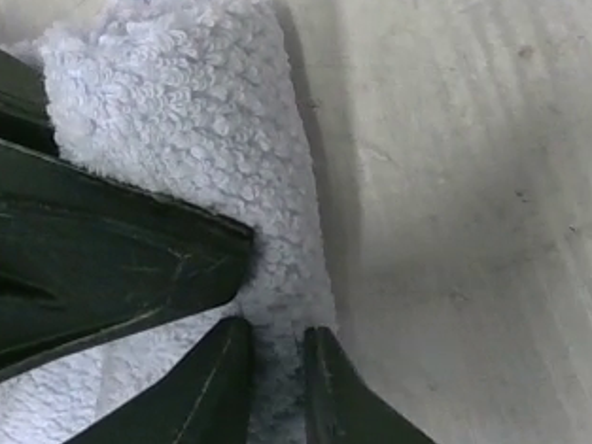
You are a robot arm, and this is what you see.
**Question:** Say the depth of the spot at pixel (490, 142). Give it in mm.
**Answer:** I'd estimate 139 millimetres.

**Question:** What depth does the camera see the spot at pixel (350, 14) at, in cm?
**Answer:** Its depth is about 14.6 centimetres.

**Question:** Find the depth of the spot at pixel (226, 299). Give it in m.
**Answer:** About 0.144 metres.

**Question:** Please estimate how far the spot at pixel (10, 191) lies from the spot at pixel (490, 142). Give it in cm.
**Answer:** The distance is about 8.6 centimetres.

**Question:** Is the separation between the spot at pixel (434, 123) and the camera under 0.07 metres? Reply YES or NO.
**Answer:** NO

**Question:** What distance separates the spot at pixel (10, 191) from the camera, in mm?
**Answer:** Roughly 125 millimetres from the viewpoint.

